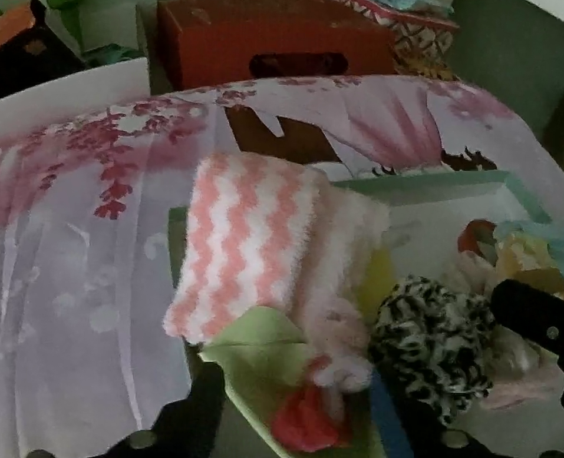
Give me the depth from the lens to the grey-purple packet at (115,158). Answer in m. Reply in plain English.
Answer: I can't answer that: there isn't a grey-purple packet in the photo.
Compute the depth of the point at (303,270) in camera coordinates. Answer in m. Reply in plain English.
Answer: The estimated depth of the point at (303,270) from the camera is 0.147m.
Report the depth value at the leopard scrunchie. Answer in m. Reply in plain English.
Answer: Relative to the camera, the leopard scrunchie sits at a depth of 0.126m.
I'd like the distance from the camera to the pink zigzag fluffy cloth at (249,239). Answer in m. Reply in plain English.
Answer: Looking through the camera, the pink zigzag fluffy cloth at (249,239) is about 0.147m away.
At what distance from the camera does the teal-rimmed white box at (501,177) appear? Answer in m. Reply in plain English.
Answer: In this image, the depth of the teal-rimmed white box at (501,177) is roughly 0.289m.
